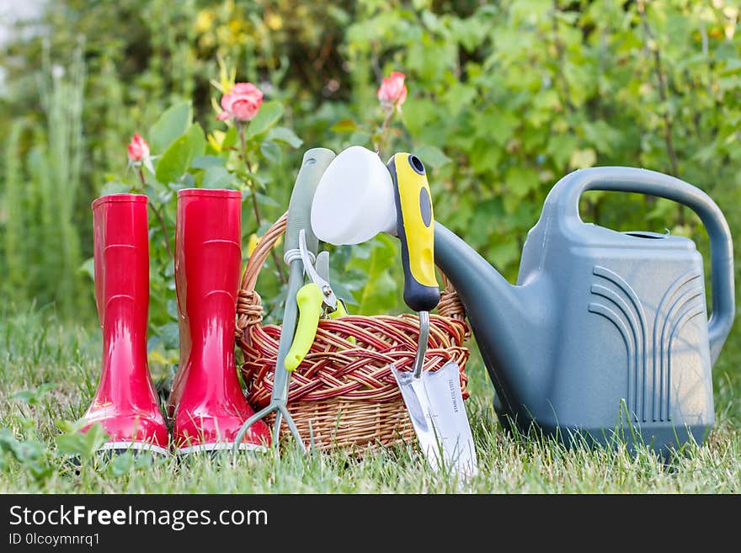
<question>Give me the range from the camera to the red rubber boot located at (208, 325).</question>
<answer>1.39 m</answer>
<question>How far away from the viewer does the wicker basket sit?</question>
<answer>1.34 m</answer>
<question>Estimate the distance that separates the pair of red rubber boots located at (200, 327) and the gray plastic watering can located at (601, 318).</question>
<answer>0.47 m</answer>
